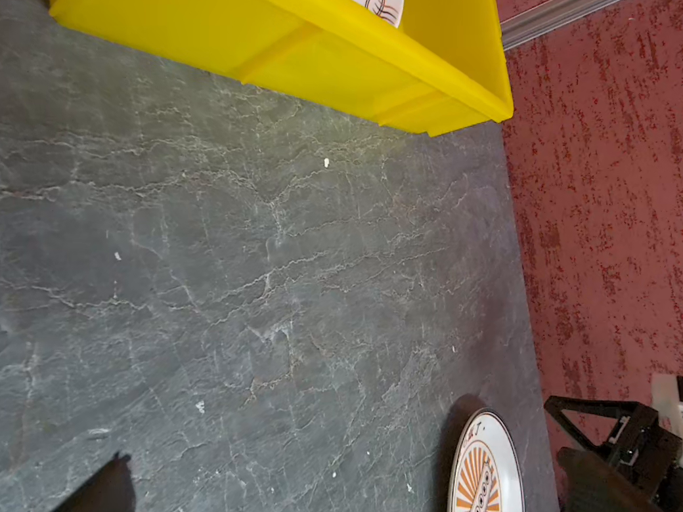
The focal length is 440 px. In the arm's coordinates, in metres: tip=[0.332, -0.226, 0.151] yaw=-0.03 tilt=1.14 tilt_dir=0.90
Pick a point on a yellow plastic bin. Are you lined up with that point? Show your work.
Yellow plastic bin: at (272, 21)
Going straight down, the gripper lands at: (72, 442)
Offset right in the image: about 0.023 m
Offset up in the image: about 0.169 m
Image right, in the arm's axes = (cos(yaw), sin(yaw)) = (cos(-0.03), sin(-0.03)) = (1.000, -0.030)
Image up, in the arm's axes = (-sin(yaw), cos(yaw)) = (0.030, 1.000)
Move = offset right * image right + offset up * image up = 0.023 * (1.000, -0.030) + 0.169 * (0.030, 1.000) = (0.028, 0.168) m
New position = tip + move = (0.332, -0.226) + (0.028, 0.168) = (0.360, -0.058) m
Distance to move = sqrt(0.028^2 + 0.168^2) = 0.170 m
Lined up (within 0.02 m)? 0.170 >= 0.02, so no
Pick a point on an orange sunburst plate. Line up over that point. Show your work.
Orange sunburst plate: at (485, 511)
Going straight down, the gripper lands at: (72, 442)
Offset right in the image: about 0.388 m
Offset up in the image: about -0.083 m
Image right, in the arm's axes = (cos(yaw), sin(yaw)) = (cos(-0.03), sin(-0.03)) = (1.000, -0.030)
Image up, in the arm's axes = (-sin(yaw), cos(yaw)) = (0.030, 1.000)
Move = offset right * image right + offset up * image up = 0.388 * (1.000, -0.030) + (-0.083) * (0.030, 1.000) = (0.386, -0.095) m
New position = tip + move = (0.332, -0.226) + (0.386, -0.095) = (0.718, -0.321) m
Distance to move = sqrt(0.386^2 + (-0.095)^2) = 0.398 m
Lined up before the move (within 0.02 m)? 0.398 >= 0.02, so no
